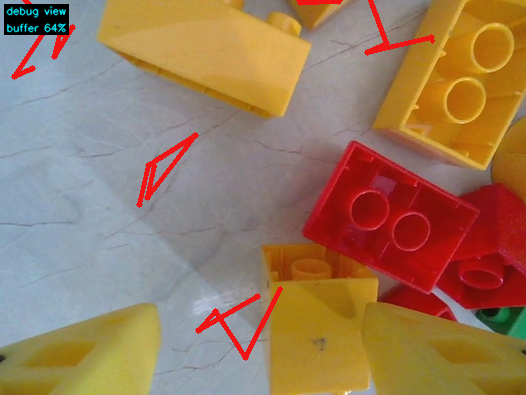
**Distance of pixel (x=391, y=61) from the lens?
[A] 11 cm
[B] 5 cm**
A

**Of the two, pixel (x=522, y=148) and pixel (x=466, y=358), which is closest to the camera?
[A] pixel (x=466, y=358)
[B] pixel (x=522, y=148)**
A

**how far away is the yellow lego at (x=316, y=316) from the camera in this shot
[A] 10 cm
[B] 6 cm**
A

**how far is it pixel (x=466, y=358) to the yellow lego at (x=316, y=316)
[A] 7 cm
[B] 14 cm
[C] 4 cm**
C

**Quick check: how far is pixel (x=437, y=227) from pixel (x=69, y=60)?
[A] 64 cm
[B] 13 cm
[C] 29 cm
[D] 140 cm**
B

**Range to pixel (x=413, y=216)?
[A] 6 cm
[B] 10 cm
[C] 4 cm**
B

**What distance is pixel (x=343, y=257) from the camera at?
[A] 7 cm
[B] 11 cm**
B

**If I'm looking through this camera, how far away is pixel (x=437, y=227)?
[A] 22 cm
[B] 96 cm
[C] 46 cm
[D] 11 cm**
D

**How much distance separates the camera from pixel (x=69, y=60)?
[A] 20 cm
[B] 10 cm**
B

